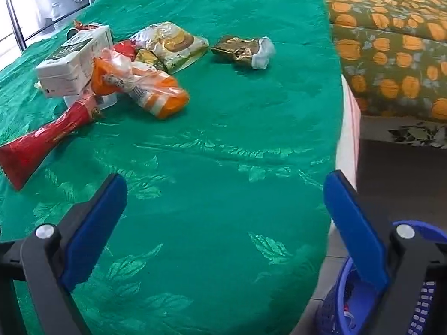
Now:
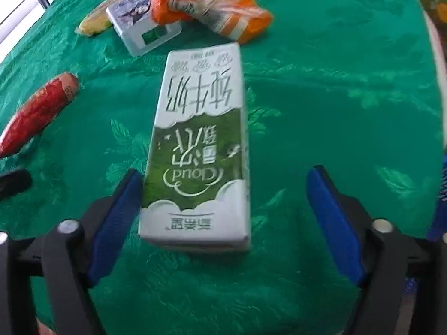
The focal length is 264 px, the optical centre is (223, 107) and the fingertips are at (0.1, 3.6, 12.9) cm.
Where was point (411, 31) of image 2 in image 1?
[318, 110]
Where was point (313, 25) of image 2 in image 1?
[228, 105]
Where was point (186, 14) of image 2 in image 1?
[118, 88]
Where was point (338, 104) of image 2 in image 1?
[226, 176]
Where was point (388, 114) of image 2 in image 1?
[272, 187]
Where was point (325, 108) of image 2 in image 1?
[213, 180]
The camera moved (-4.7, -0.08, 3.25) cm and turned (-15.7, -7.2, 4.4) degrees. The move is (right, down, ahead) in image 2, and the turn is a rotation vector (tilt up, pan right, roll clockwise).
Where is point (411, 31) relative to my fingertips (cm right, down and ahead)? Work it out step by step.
Match in image 1: (318, 110)
Lens distortion: too large to triangulate
Estimated depth ≈ 18.3 cm
Right of the camera ≈ 16.6 cm
Down from the camera ≈ -6.8 cm
Offset = (right, down, depth) - fingertips = (16.6, -6.8, 18.3) - (0.1, 3.6, 12.9) = (16.5, -10.4, 5.4) cm
If I closed now, would that point be between the fingertips? no
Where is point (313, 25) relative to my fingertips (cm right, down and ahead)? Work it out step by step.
Match in image 1: (228, 105)
Lens distortion: too large to triangulate
Estimated depth ≈ 22.0 cm
Right of the camera ≈ 8.1 cm
Down from the camera ≈ -7.3 cm
Offset = (right, down, depth) - fingertips = (8.1, -7.3, 22.0) - (0.1, 3.6, 12.9) = (8.0, -10.9, 9.1) cm
If I closed now, would that point be between the fingertips? no
